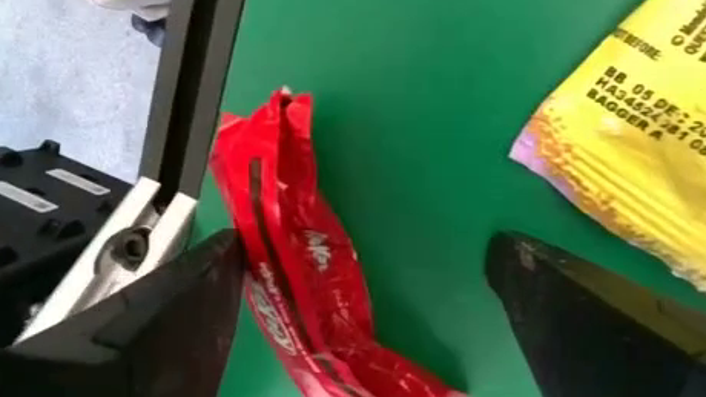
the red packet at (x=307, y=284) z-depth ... 9 centimeters.
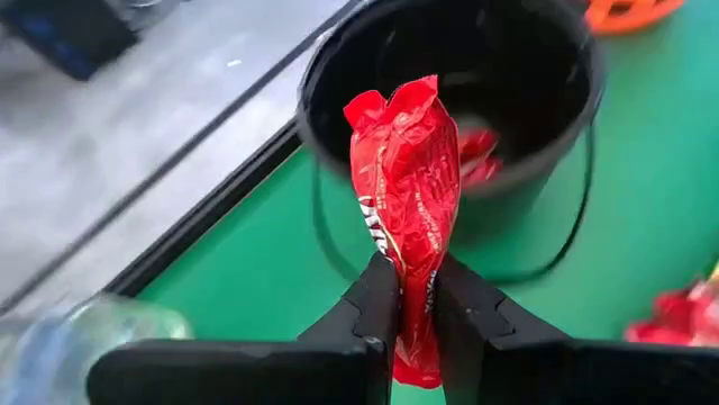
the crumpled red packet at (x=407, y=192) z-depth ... 9 centimeters.
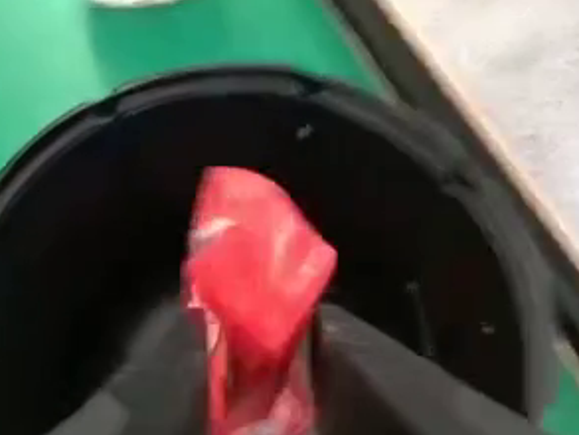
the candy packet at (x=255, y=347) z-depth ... 10 centimeters.
